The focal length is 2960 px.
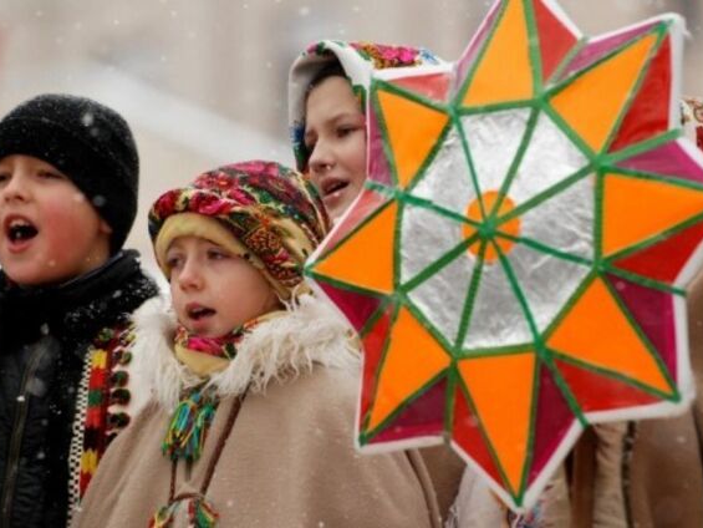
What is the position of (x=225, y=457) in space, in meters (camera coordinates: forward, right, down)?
(5.65, -0.24, 0.37)

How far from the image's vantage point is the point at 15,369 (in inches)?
264

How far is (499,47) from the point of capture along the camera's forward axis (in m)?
4.40

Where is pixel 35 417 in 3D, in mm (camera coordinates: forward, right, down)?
(6504, -694, 337)

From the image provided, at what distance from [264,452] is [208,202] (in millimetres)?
652

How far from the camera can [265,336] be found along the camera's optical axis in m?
5.74

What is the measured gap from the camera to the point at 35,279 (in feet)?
22.8

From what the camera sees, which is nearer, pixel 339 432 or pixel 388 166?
pixel 388 166

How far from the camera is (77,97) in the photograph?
749 centimetres

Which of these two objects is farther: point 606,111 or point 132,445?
point 132,445

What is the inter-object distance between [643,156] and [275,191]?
7.30 ft

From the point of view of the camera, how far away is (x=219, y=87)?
3487 cm

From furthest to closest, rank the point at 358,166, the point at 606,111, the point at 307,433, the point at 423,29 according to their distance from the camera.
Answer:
1. the point at 423,29
2. the point at 358,166
3. the point at 307,433
4. the point at 606,111

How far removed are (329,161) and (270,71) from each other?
27.4 metres

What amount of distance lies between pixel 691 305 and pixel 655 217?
26.6 inches

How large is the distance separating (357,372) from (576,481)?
1375 mm

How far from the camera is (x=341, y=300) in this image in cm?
444

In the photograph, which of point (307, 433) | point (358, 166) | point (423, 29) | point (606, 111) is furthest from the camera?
point (423, 29)

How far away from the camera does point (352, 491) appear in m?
5.47

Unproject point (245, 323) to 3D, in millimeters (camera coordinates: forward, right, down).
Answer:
(5960, -213, 119)

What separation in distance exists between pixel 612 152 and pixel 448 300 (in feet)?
1.14

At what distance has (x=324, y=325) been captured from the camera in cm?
582
